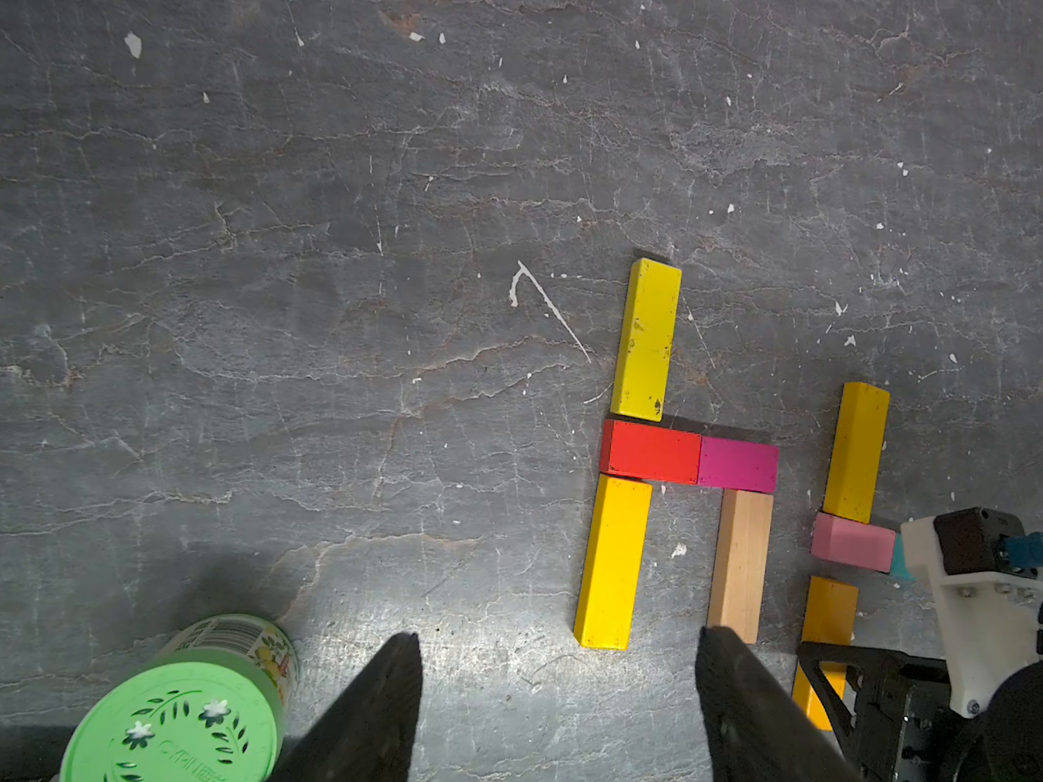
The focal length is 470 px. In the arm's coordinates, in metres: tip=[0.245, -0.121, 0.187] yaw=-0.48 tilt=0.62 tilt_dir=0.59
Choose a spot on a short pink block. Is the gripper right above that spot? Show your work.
Short pink block: pixel (738, 465)
Where the gripper would land: (457, 519)
Gap right in the picture ≈ 0.171 m
Gap up in the picture ≈ 0.024 m
Picture right, in the arm's axes = (cos(yaw), sin(yaw)) = (cos(-0.48), sin(-0.48)) = (0.887, -0.462)
Picture up, in the arm's axes = (-sin(yaw), cos(yaw)) = (0.462, 0.887)
Move = gap right · picture right + gap up · picture up = 0.171 · (0.887, -0.462) + 0.024 · (0.462, 0.887) = (0.163, -0.058) m
Target = tip + move = (0.245, -0.121) + (0.163, -0.058) = (0.408, -0.179) m
Length of the move = √(0.163² + (-0.058)²) = 0.173 m
Lined up (within 0.02 m)? 0.173 ≥ 0.02, so no
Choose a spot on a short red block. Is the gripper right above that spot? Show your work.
Short red block: pixel (653, 454)
Where the gripper would land: (457, 519)
Gap right in the picture ≈ 0.111 m
Gap up in the picture ≈ 0.032 m
Picture right, in the arm's axes = (cos(yaw), sin(yaw)) = (cos(-0.48), sin(-0.48)) = (0.887, -0.462)
Picture up, in the arm's axes = (-sin(yaw), cos(yaw)) = (0.462, 0.887)
Move = gap right · picture right + gap up · picture up = 0.111 · (0.887, -0.462) + 0.032 · (0.462, 0.887) = (0.113, -0.023) m
Target = tip + move = (0.245, -0.121) + (0.113, -0.023) = (0.358, -0.144) m
Length of the move = √(0.113² + (-0.023)²) = 0.115 m
Lined up (within 0.02 m)? 0.115 ≥ 0.02, so no
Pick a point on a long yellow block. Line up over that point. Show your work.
Long yellow block: pixel (620, 497)
Where the gripper would land: (457, 519)
Gap right in the picture ≈ 0.091 m
Gap up in the picture ≈ 0.008 m
Picture right, in the arm's axes = (cos(yaw), sin(yaw)) = (cos(-0.48), sin(-0.48)) = (0.887, -0.462)
Picture up, in the arm's axes = (-sin(yaw), cos(yaw)) = (0.462, 0.887)
Move = gap right · picture right + gap up · picture up = 0.091 · (0.887, -0.462) + 0.008 · (0.462, 0.887) = (0.084, -0.035) m
Target = tip + move = (0.245, -0.121) + (0.084, -0.035) = (0.329, -0.156) m
Length of the move = √(0.084² + (-0.035)²) = 0.091 m
Lined up to begin with (within 0.02 m)? 0.091 ≥ 0.02, so no
